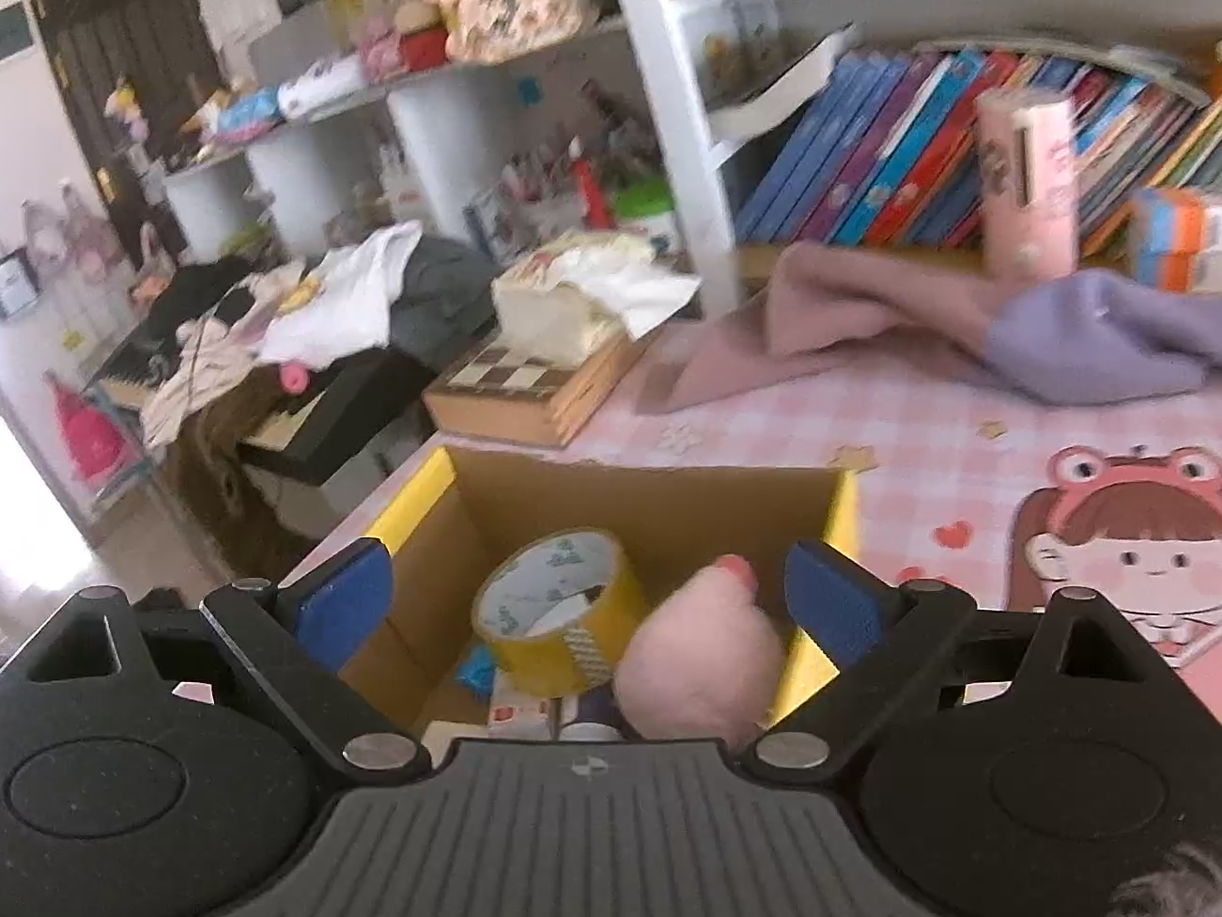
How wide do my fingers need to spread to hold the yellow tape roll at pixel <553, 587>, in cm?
Approx. 8.0 centimetres.

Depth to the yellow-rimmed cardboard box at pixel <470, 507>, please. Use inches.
Approx. 16.8 inches.

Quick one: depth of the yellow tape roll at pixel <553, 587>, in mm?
Approx. 365 millimetres.

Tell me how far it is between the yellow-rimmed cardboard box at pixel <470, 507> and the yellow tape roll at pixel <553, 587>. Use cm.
Approx. 8.9 centimetres.

